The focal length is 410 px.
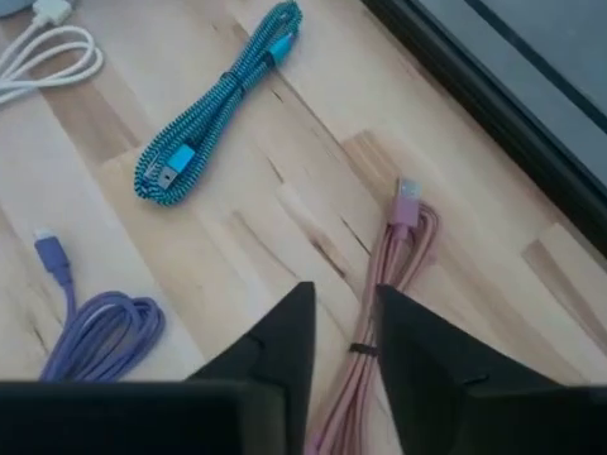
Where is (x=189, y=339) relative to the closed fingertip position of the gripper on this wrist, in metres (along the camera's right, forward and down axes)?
(-0.066, 0.089, 0.034)

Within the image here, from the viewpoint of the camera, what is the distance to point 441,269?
0.230 meters

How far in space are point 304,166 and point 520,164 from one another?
141 millimetres

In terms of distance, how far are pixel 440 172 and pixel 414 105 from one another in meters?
0.052

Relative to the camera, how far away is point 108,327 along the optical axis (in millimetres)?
186

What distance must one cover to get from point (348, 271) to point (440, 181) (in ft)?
0.288

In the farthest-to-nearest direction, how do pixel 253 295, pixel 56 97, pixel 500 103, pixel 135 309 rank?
1. pixel 500 103
2. pixel 56 97
3. pixel 253 295
4. pixel 135 309

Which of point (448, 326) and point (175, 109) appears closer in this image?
point (448, 326)

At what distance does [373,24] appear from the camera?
30.1 cm

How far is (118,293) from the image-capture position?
0.188 meters

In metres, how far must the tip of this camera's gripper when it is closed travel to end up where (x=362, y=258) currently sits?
0.122

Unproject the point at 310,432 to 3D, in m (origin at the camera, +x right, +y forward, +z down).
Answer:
(0.003, 0.184, 0.092)

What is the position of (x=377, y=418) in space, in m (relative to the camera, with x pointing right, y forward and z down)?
(0.034, 0.190, 0.088)

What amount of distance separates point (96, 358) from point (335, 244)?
0.129 m

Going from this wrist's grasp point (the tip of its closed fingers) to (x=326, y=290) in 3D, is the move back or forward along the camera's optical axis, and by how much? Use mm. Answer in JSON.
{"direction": "forward", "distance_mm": 109}

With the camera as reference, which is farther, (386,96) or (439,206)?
(386,96)

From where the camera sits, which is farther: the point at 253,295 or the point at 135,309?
the point at 253,295

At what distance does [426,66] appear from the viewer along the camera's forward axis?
29.1 cm

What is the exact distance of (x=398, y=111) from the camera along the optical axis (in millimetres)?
277

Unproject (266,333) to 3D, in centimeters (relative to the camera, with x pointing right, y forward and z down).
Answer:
(-0.7, 7.6, 1.9)

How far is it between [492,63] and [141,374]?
0.284 metres

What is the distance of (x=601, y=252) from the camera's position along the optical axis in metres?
0.244

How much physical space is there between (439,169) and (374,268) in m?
0.085

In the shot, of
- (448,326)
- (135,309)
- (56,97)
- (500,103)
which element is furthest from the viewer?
(500,103)

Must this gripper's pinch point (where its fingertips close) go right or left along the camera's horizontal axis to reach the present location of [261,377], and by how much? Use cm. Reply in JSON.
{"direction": "left", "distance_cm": 1.7}

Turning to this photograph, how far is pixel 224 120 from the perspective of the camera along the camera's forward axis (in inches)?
9.39

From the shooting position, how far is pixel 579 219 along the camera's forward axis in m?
0.249
